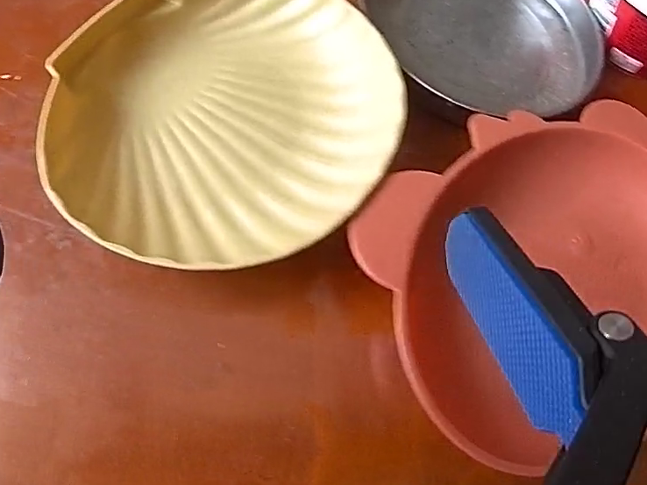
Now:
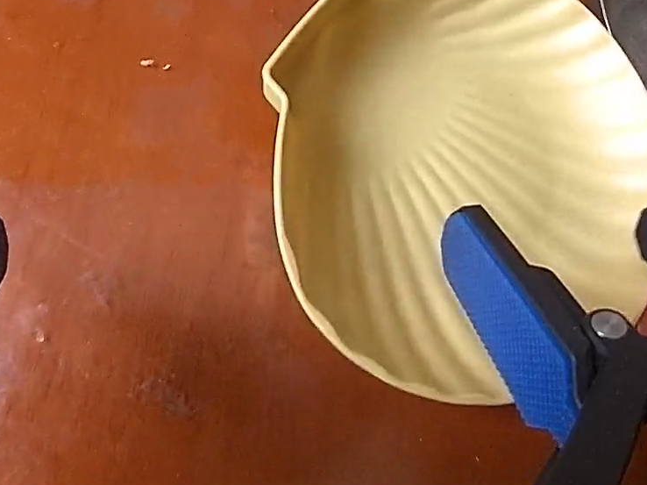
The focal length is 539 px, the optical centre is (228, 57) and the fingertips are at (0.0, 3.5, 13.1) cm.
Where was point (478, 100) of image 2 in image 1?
[232, 74]
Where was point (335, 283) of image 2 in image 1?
[96, 200]
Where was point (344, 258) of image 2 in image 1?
[102, 179]
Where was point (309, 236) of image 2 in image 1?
[74, 172]
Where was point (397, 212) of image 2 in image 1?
[152, 154]
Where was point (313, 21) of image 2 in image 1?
[88, 34]
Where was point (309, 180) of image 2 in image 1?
[80, 135]
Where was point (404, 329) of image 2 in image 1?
[139, 224]
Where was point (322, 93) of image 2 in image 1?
[103, 80]
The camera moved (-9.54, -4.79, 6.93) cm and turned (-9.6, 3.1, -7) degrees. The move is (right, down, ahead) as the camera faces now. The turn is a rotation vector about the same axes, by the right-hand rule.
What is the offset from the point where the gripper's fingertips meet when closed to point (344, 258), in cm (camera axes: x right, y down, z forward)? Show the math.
Match in image 1: (102, 179)
Lens distortion: significant, but it mostly cancels in the depth
Corrected for the turn = (102, 179) rotated by (9.6, -3.1, 7) degrees = (65, 70)
Shift in x = 65 − 344 = -279 px
Pixels from centre = 65 − 228 = -163 px
Depth = (focal length × move right − pixels from centre × move ahead) ÷ shift = (539 × (-9.54) − (-163) × 6.93) ÷ (-279) = (-5142.06 − (-1129.59)) ÷ (-279) = -4012.47 ÷ (-279) = 14.4 cm
Right of the camera ≈ 3.3 cm
Down from the camera ≈ 5.7 cm
From the fingertips = (right, down, depth) − fingertips = (3.3, 5.7, 14.4) − (0.0, 3.5, 13.1) = (3.3, 2.2, 1.3) cm
Is that point where the fingertips would close? no
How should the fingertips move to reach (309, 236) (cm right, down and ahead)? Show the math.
Match in image 1: (74, 172)
Lens distortion: small
Corrected for the turn = (74, 172) rotated by (9.6, -3.1, 7) degrees = (38, 60)
Shift in x = 38 − 309 = -271 px
Pixels from centre = 38 − 228 = -190 px
Depth = (focal length × move right − pixels from centre × move ahead) ÷ shift = (539 × (-9.54) − (-190) × 6.93) ÷ (-271) = (-5142.06 − (-1316.7)) ÷ (-271) = -3825.36 ÷ (-271) = 14.1 cm
Right of the camera ≈ 2.2 cm
Down from the camera ≈ 4.9 cm
From the fingertips = (right, down, depth) − fingertips = (2.2, 4.9, 14.1) − (0.0, 3.5, 13.1) = (2.2, 1.4, 1.0) cm
Is that point where the fingertips would close? maybe
